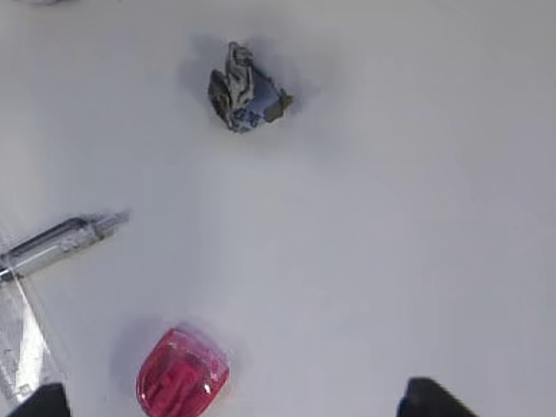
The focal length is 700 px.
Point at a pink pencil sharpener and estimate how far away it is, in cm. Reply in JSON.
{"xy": [184, 373], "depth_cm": 32.7}
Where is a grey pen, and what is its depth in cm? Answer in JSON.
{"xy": [72, 237], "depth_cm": 33.1}
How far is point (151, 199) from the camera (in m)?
0.34
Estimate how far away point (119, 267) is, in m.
0.34
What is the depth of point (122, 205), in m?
0.34
